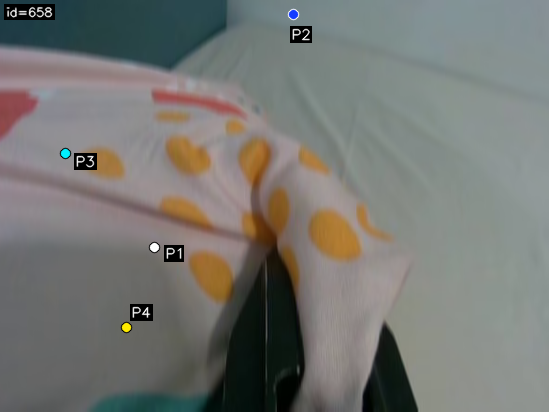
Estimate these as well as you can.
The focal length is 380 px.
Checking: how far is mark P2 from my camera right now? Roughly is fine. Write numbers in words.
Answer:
eight hundred eighty-three millimetres
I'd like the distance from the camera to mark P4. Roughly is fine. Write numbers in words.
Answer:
eighty-three millimetres
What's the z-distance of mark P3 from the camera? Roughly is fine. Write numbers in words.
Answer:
one hundred three millimetres
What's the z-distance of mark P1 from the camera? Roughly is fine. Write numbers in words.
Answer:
ninety-six millimetres
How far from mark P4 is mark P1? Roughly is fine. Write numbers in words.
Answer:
twenty-one millimetres
